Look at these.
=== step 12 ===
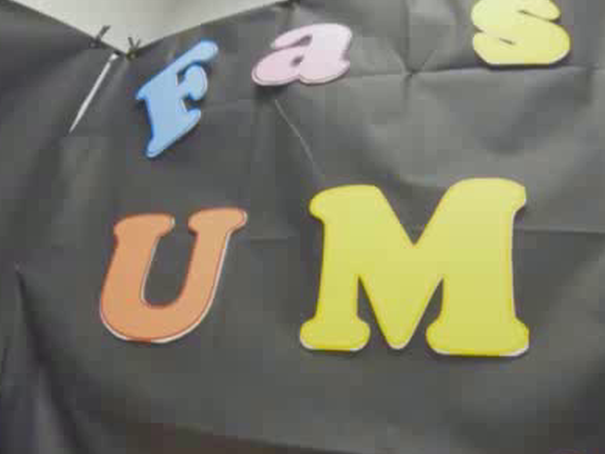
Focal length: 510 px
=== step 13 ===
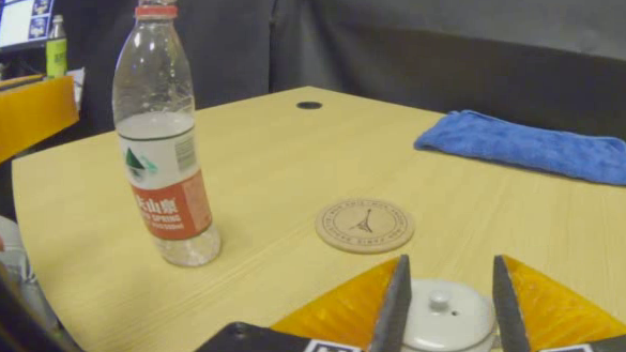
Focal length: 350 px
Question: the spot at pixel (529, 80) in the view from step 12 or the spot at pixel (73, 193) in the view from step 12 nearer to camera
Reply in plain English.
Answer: That would be the spot at pixel (529, 80) in the view from step 12.

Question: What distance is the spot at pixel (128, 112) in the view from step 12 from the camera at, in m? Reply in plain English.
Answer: Depth: 1.34 m.

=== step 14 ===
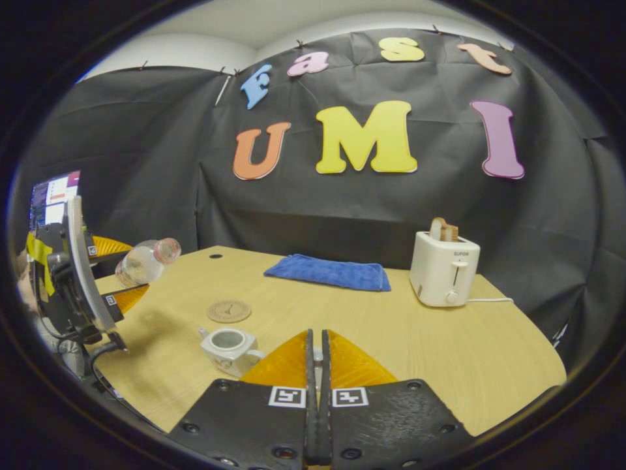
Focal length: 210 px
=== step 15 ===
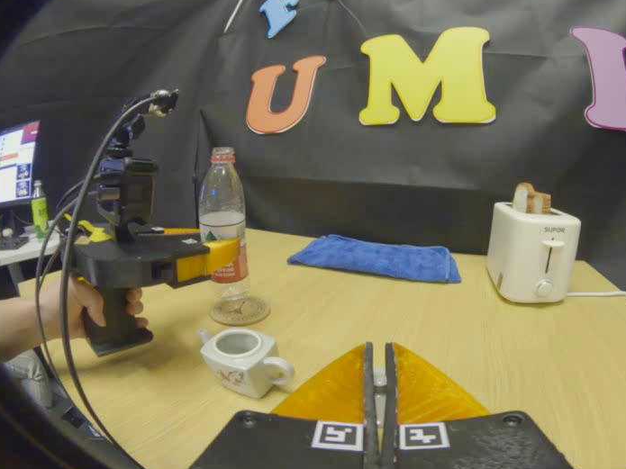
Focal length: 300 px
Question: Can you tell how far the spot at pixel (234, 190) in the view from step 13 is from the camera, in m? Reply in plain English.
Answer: 0.40 m or so.

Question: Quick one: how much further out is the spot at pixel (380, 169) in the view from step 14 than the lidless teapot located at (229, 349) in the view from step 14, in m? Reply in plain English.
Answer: Close to 0.42 m.

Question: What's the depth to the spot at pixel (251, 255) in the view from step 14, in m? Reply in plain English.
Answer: 0.83 m from the camera.

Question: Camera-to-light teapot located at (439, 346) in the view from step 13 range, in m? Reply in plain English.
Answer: 0.11 m, roughly.

